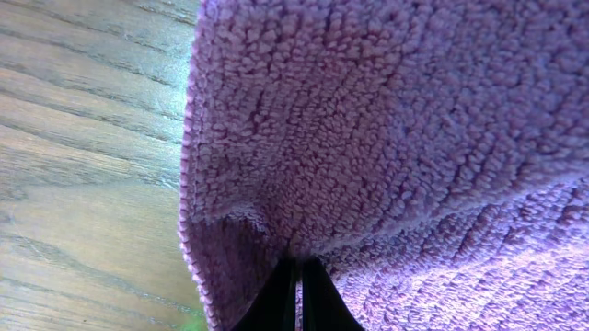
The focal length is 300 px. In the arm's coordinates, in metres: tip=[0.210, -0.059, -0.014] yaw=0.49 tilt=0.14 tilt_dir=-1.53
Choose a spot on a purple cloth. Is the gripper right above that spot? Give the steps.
Purple cloth: pixel (385, 142)
Spot straight below the gripper: (294, 271)
Gap right in the picture ≈ 0.021 m
Gap up in the picture ≈ 0.049 m
Picture right, in the arm's axes = (cos(yaw), sin(yaw)) = (cos(0.49), sin(0.49)) = (0.882, 0.471)
Picture up, in the arm's axes = (-sin(yaw), cos(yaw)) = (-0.471, 0.882)
Move = gap right · picture right + gap up · picture up = 0.021 · (0.882, 0.471) + 0.049 · (-0.471, 0.882) = (-0.005, 0.053) m
Target = tip + move = (0.210, -0.059) + (-0.005, 0.053) = (0.205, -0.006) m
Distance to move = √((-0.005)² + 0.053²) = 0.053 m
Lined up (within 0.02 m)? 0.053 ≥ 0.02, so no
